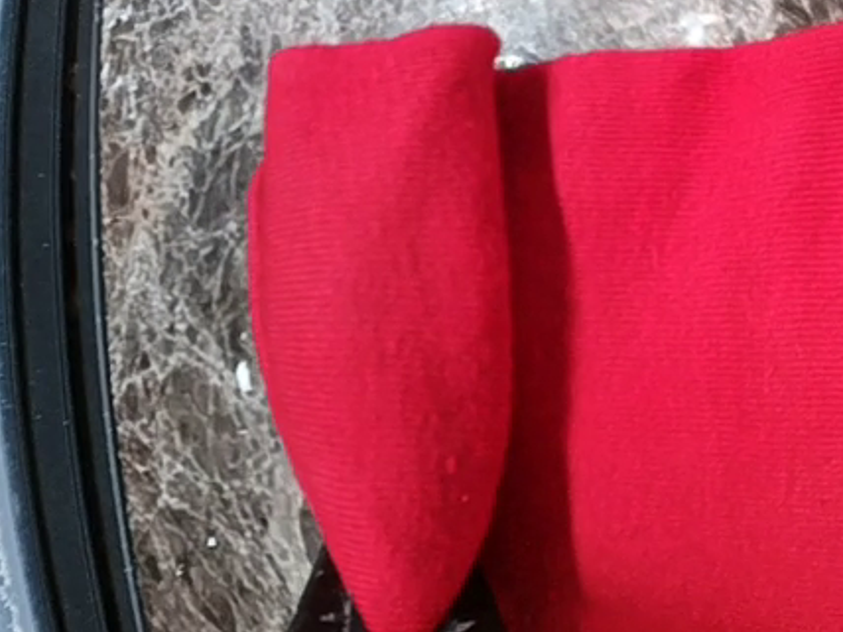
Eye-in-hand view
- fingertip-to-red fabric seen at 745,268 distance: 2 inches
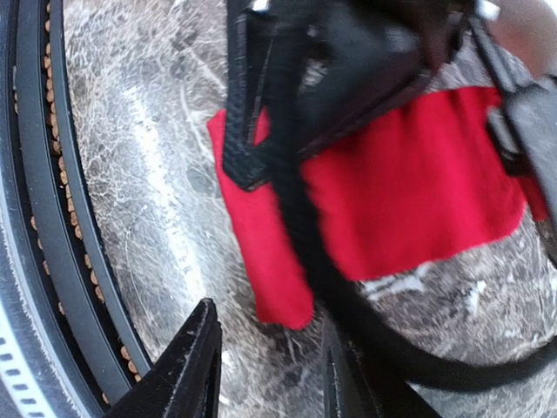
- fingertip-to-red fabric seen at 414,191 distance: 3 inches
